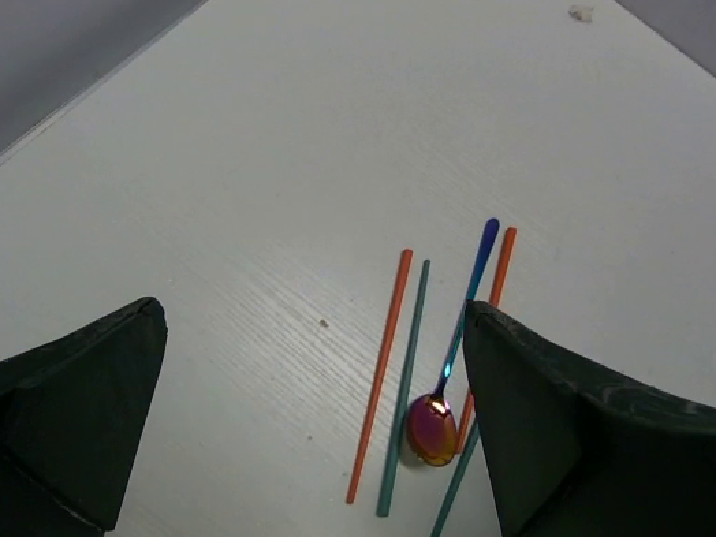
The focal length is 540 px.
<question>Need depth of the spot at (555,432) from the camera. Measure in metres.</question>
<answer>The depth is 0.091 m.</answer>
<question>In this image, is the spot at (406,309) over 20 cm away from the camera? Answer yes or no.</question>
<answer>yes</answer>
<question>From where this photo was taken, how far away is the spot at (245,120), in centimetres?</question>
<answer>It's about 42.6 cm away.</answer>
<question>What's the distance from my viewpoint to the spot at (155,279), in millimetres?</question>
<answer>About 372 mm.</answer>
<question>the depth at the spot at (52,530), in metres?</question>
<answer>It's 0.090 m away.</answer>
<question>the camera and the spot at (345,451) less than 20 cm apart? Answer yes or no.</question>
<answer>no</answer>
